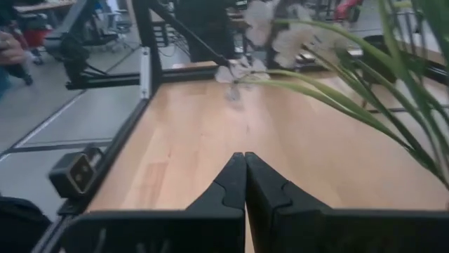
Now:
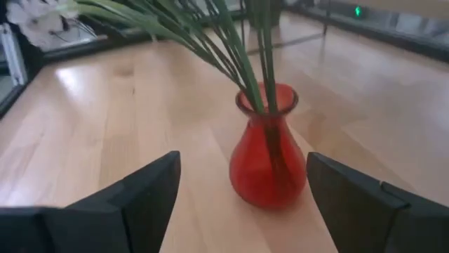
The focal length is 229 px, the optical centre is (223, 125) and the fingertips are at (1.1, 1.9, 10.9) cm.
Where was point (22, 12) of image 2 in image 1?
[228, 74]
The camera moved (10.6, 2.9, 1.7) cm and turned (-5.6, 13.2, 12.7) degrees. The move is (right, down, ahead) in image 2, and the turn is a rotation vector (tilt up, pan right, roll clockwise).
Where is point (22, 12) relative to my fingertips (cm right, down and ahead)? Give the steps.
Match in image 1: (228, 74)
Lens distortion: small
With the camera's turn undone = (228, 74) rotated by (5.6, -13.2, -12.7) degrees = (160, 54)
Disparity in x = 160 − 22 = 138 px
Pixels from centre = 160 − 223 = -63 px
Depth = (focal length × move right − pixels from centre × move ahead) ÷ disparity = (229 × 10.6 − (-63) × 1.7) ÷ 138 = (2427.4 − (-107.1)) ÷ 138 = 2534.5 ÷ 138 = 18.4 cm
Right of the camera ≈ -16.4 cm
Down from the camera ≈ -9.2 cm
Offset = (right, down, depth) − fingertips = (-16.4, -9.2, 18.4) − (1.1, 1.9, 10.9) = (-17.5, -11.1, 7.5) cm
Between the fingers? no
